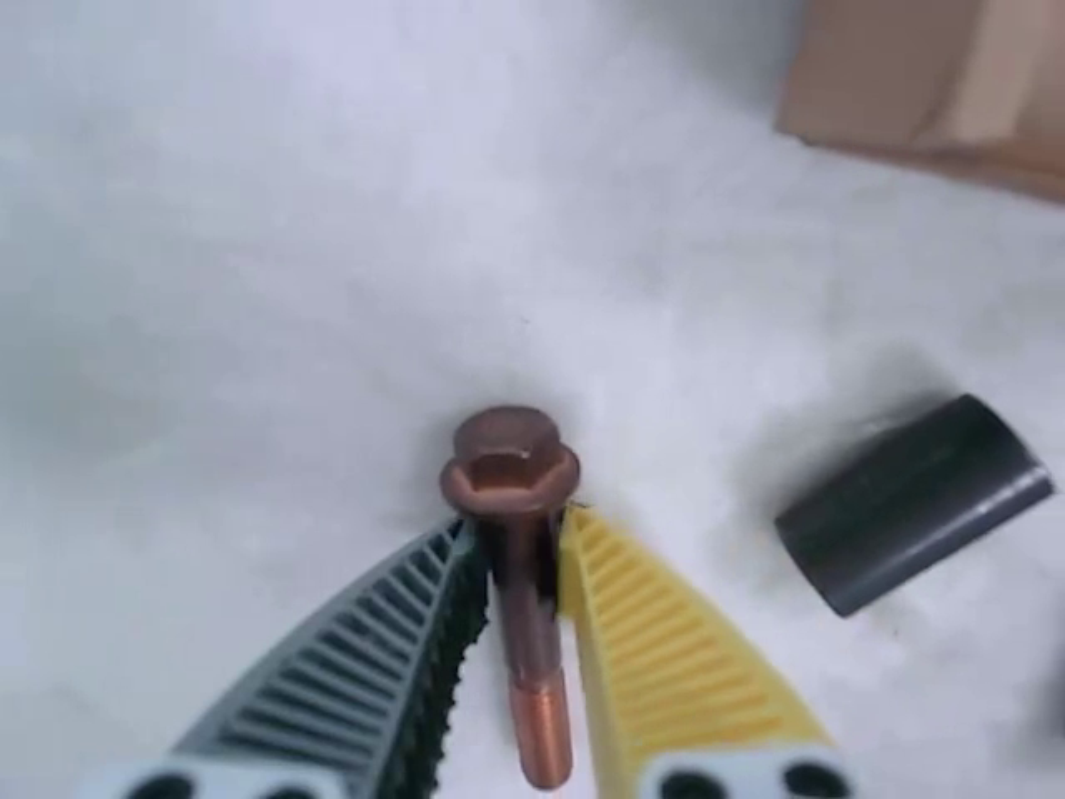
From the camera, how far is the bolt? A rough figure will do. Answer in a sentence.
=> The camera is separated from the bolt by 110 mm.
Can you tell whether the loose sleeve is broader than 9 mm? (yes/no)
=> yes
What's the end-to-end length of the loose sleeve? A rough figure will do. Answer in a sentence.
=> The span of the loose sleeve along its longest direction is 35 mm.
Looking at this photo, what's the depth of the loose sleeve? A rough figure will do. Answer in a sentence.
=> The depth of the loose sleeve is 105 mm.
